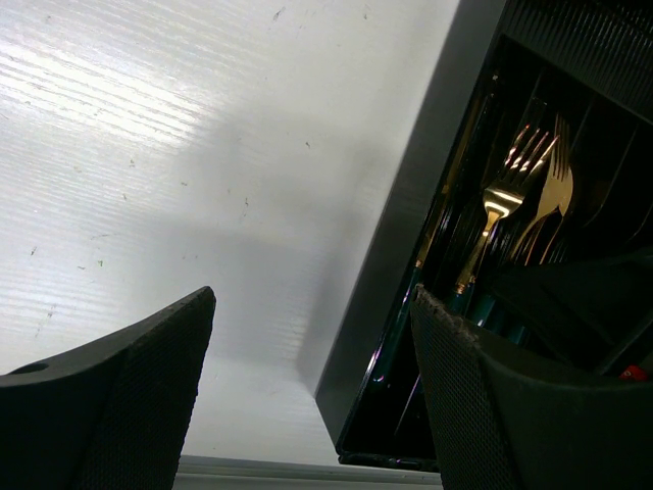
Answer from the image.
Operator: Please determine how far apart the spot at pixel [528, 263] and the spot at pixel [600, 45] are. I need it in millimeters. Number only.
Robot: 153
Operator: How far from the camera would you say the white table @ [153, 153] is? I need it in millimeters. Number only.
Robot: 210
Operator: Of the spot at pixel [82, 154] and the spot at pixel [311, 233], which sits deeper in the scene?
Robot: spot at pixel [311, 233]
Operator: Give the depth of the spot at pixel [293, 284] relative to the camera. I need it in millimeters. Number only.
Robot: 249
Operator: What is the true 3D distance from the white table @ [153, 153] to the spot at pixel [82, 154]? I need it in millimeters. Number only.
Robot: 34
